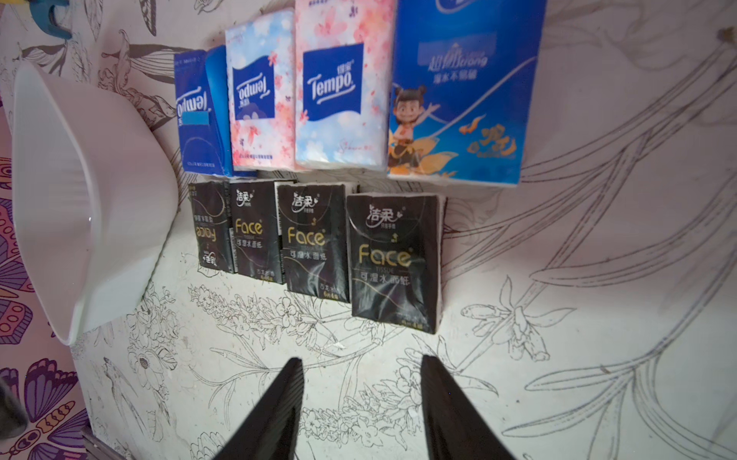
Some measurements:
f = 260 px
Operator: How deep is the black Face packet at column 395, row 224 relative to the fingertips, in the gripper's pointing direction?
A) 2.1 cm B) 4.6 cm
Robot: B
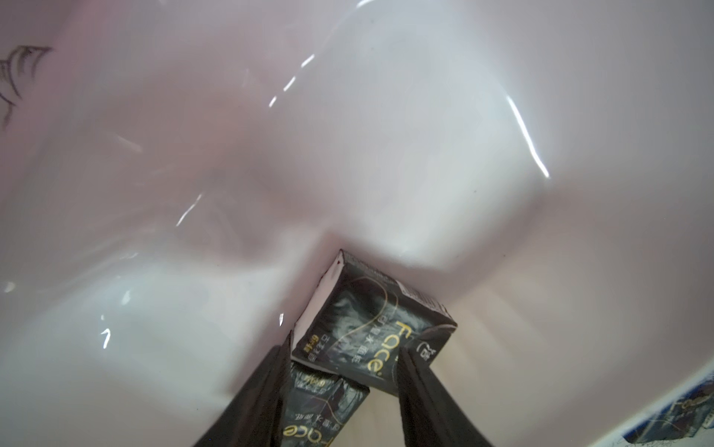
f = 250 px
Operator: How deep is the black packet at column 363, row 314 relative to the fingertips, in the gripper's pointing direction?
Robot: 1.4 cm.
